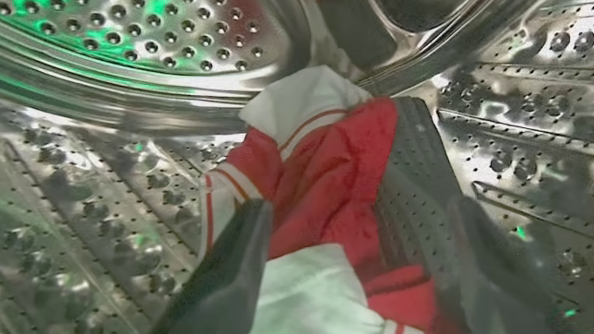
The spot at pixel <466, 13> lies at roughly 34.7cm from the camera.
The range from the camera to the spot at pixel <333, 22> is 35.9cm.
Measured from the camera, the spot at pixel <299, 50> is 37.3cm away.
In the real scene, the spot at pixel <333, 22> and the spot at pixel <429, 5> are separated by 7.6cm, point to point.
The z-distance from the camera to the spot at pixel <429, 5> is 34.7cm.
